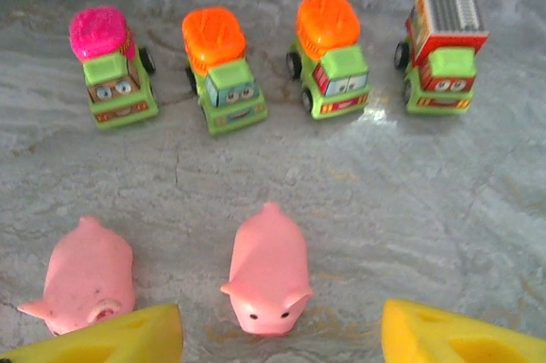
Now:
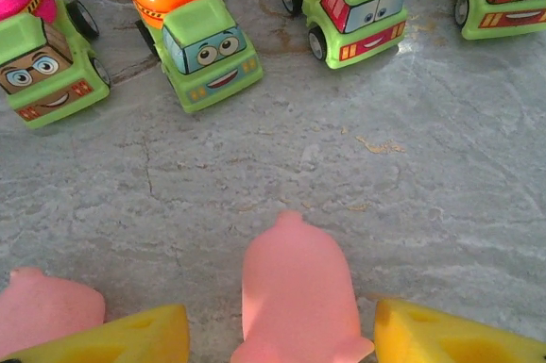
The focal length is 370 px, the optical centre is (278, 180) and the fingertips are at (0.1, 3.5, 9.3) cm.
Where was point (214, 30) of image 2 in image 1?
[240, 82]
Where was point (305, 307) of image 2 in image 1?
[273, 263]
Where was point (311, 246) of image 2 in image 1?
[283, 227]
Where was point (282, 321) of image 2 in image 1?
[257, 269]
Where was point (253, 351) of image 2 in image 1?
[234, 286]
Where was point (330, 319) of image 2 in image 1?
[288, 272]
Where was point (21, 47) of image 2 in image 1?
[111, 74]
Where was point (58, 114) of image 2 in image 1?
[120, 121]
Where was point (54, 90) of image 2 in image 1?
[123, 104]
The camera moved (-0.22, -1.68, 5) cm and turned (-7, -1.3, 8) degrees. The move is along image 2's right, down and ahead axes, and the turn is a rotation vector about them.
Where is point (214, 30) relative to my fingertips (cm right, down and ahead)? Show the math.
In image 1: (240, 82)
Lens distortion: small
Without the rotation = (240, 82) rotated by (7, 1.3, -8) degrees = (230, 38)
Parallax in x = 230 - 214 = 16 px
Pixels from centre = 230 - 278 = -48 px
Depth = (focal length * move right - pixels from centre * move ahead) / parallax = (370 * (-0.22) - (-48) * 5) / 16 = (-81.4 - (-240)) / 16 = 158.6 / 16 = 9.9 cm
Right of the camera = (x - centre x) * depth / focal length = (214 - 278) * 9.9 / 370 = -1.7 cm
Down from the camera = (y - centre y) * depth / focal length = (30 - 180) * 9.9 / 370 = -4.0 cm
Offset = (right, down, depth) - fingertips = (-1.7, -4.0, 9.9) - (0.1, 3.5, 9.3) = (-1.8, -7.5, 0.6) cm
Between the fingers? no
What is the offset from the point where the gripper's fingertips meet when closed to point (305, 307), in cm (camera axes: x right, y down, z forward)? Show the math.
In image 1: (273, 263)
Lens distortion: small
Without the rotation = (273, 263) rotated by (7, 1.3, -8) degrees = (290, 216)
Parallax in y = 216 - 307 = -91 px
Pixels from centre = 216 - 180 = 36 px
Depth = (focal length * move down - pixels from centre * move ahead) / parallax = (370 * (-1.68) - 36 * 5) / (-91) = (-621.6 - 180) / (-91) = -801.6 / (-91) = 8.8 cm
Right of the camera = (x - centre x) * depth / focal length = (305 - 278) * 8.8 / 370 = 0.6 cm
Down from the camera = (y - centre y) * depth / focal length = (307 - 180) * 8.8 / 370 = 3.0 cm
Offset = (right, down, depth) - fingertips = (0.6, 3.0, 8.8) - (0.1, 3.5, 9.3) = (0.5, -0.5, -0.5) cm
Between the fingers? yes
